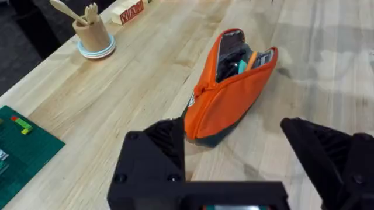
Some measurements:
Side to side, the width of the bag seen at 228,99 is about 10.1 cm.
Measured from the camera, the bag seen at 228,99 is 32.1 cm away.
